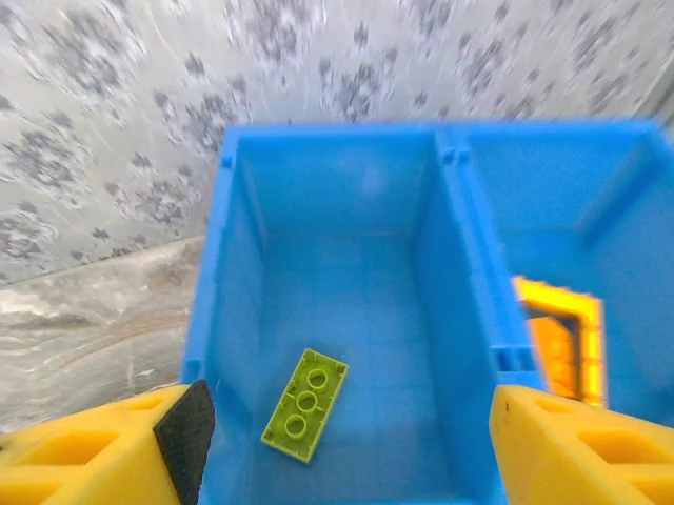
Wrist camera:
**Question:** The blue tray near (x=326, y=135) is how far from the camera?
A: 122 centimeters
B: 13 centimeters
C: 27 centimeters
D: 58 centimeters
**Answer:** C: 27 centimeters

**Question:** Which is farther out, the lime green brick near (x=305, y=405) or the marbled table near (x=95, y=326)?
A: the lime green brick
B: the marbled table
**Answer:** B: the marbled table

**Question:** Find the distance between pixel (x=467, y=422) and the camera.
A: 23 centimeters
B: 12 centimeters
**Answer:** A: 23 centimeters

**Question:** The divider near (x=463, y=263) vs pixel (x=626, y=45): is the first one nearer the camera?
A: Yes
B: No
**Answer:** A: Yes

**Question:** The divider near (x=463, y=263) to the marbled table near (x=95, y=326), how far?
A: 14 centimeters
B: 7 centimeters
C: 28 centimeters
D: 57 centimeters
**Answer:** C: 28 centimeters

